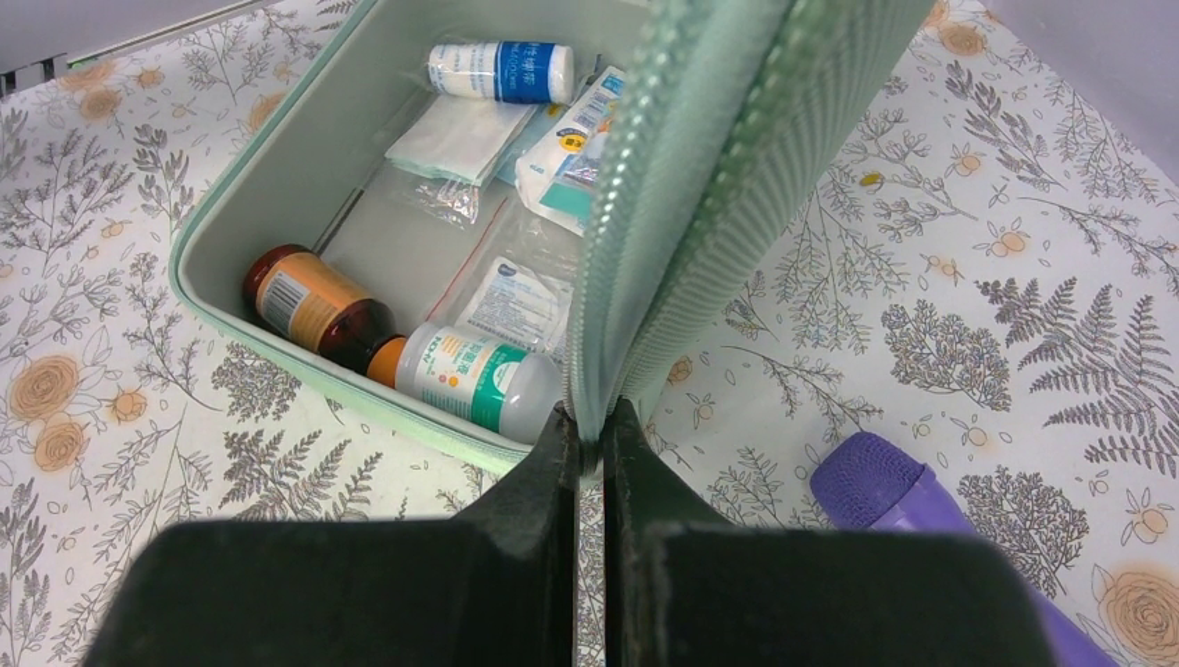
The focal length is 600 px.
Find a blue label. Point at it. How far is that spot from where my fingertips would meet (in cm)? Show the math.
Where the fingertips would meet: pixel (591, 414), depth: about 14.9 cm
Blue label: pixel (522, 56), depth: about 34.4 cm
Ahead = object depth - fingertip depth = 34.4 - 14.9 = 19.5 cm
Right of the fingertips: about -4.1 cm
Down from the fingertips: about -18.2 cm
Total distance = sqrt(ahead^2 + right^2 + down^2) = sqrt(19.5^2 + (-4.1)^2 + (-18.2)^2) = 27.0 cm
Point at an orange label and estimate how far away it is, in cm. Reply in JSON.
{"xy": [305, 295], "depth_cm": 29.5}
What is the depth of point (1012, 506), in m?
0.28
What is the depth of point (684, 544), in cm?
3.3
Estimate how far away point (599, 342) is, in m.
0.11
